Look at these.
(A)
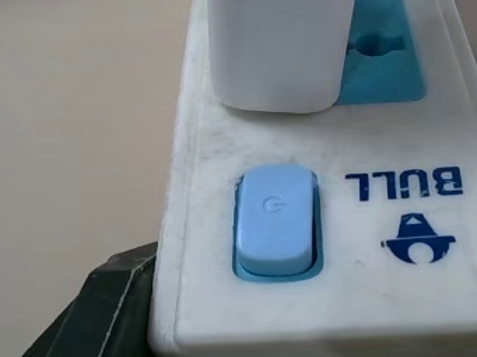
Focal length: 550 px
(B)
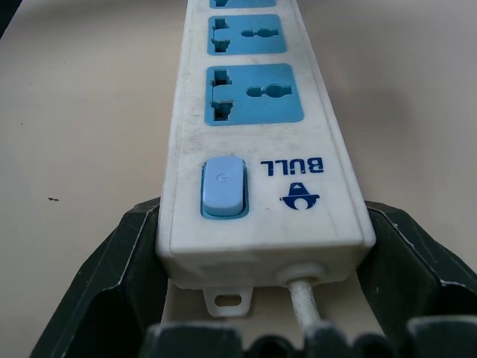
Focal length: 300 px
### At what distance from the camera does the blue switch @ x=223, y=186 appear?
about 7.5 cm

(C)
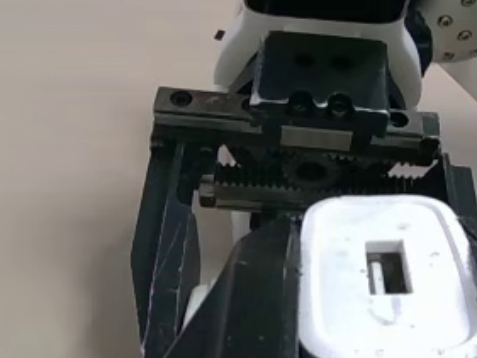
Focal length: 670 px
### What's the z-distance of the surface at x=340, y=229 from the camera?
about 8.9 cm

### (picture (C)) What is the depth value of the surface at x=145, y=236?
about 16.7 cm

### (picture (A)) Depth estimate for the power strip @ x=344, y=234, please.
about 7.7 cm

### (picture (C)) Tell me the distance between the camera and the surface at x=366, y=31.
about 17.5 cm

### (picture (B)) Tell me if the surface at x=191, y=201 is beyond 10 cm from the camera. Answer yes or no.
no

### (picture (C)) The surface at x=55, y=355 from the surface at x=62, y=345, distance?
about 0.5 cm

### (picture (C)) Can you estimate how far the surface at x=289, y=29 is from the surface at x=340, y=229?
about 10.1 cm

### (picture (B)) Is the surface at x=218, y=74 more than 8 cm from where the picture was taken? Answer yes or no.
yes

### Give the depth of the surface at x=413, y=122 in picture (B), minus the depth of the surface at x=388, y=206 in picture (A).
5.0 cm

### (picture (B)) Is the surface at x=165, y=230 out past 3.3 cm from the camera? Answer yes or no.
yes

